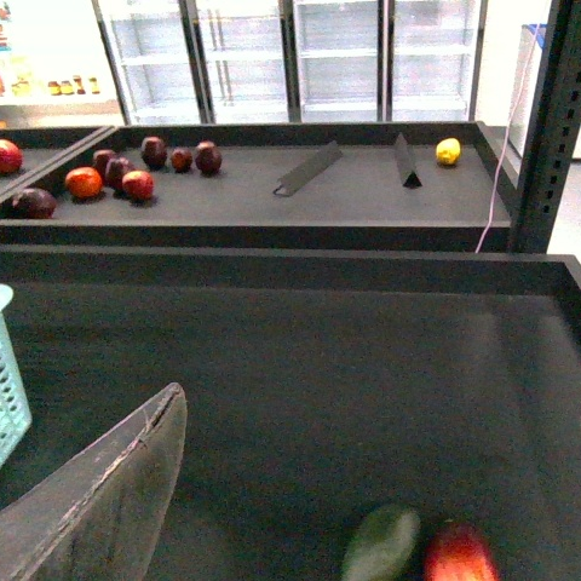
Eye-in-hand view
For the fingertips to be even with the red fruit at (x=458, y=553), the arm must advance 17.5cm.
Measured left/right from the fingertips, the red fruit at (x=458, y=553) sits 9.1cm right.
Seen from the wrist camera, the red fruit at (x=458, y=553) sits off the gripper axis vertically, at 33.6cm down.
